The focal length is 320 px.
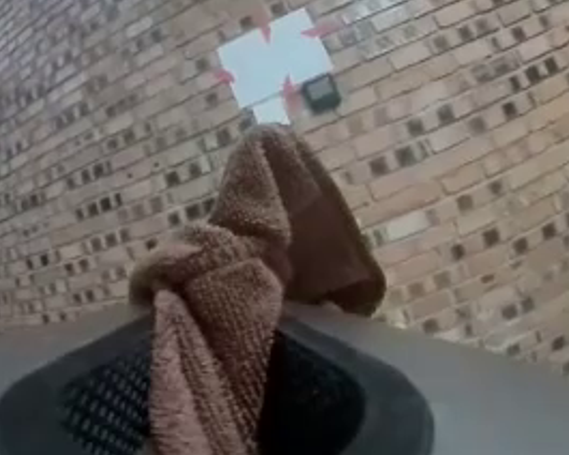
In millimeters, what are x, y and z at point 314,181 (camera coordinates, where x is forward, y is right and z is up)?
(112, 11, 16)

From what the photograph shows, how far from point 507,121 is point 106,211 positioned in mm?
1296

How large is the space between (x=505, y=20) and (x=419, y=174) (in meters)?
0.529

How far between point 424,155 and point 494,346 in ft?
2.009

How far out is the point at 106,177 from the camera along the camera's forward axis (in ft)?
3.324

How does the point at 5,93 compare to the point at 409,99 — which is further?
the point at 5,93

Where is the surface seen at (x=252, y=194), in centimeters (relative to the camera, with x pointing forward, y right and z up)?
(10.3, -1.0, 1.0)

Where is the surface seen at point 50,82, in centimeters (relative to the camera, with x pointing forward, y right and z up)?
(98.2, -92.9, 54.0)

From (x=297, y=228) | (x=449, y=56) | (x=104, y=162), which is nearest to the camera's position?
(x=297, y=228)

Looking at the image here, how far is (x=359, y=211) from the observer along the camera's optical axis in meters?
0.918

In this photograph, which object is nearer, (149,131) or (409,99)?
(409,99)

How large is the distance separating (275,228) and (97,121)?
3.787ft

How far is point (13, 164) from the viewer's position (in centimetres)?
107.7

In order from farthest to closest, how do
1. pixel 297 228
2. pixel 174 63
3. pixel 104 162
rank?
pixel 104 162, pixel 174 63, pixel 297 228

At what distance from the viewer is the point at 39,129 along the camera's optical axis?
3.370 feet

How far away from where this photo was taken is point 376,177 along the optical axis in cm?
89.3

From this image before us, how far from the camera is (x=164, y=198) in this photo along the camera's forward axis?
99.4 centimetres

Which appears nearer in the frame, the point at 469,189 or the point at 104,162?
the point at 469,189

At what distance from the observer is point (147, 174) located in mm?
987

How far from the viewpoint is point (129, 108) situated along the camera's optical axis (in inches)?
37.51

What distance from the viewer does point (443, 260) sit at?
91.3 centimetres

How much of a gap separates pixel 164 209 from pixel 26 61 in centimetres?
94.8

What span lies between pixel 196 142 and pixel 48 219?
72.3 cm
